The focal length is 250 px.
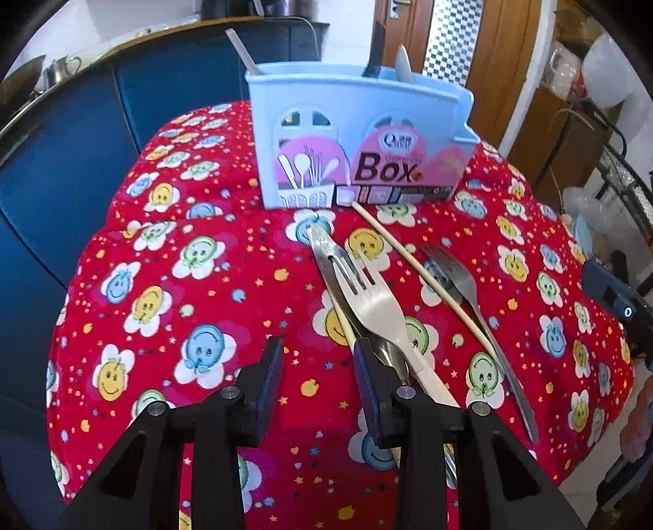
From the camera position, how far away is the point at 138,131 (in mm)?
433

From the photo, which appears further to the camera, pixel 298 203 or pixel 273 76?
pixel 298 203

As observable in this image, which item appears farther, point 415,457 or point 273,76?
point 273,76

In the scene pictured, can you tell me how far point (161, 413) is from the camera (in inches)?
2.42

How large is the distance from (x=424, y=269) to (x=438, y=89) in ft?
0.574

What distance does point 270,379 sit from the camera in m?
0.089

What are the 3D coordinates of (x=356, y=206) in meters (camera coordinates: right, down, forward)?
(0.028, -0.058, 0.192)

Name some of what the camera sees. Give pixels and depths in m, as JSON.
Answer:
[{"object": "metal utensil", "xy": [320, 241], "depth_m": 0.171}, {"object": "light-blue utensil box", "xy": [359, 122], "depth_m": 0.140}, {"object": "metal fork", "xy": [453, 273], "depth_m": 0.158}, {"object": "chopstick", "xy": [412, 261], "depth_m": 0.167}, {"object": "beige fork", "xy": [376, 298], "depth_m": 0.144}, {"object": "red smiley cloth", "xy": [184, 285], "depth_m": 0.154}]

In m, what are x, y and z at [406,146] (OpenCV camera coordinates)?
(0.062, -0.097, 0.158)

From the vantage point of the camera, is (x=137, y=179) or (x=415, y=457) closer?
(x=415, y=457)

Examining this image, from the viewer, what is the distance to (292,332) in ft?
0.462

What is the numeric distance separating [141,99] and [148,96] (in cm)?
2.4

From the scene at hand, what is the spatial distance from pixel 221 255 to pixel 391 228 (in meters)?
0.128

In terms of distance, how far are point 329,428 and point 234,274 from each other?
0.111m

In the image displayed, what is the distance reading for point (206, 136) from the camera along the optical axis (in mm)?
277

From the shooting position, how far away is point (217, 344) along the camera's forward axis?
0.134m

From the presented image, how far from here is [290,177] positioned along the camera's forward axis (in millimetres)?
171

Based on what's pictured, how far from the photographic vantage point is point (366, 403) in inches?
3.37
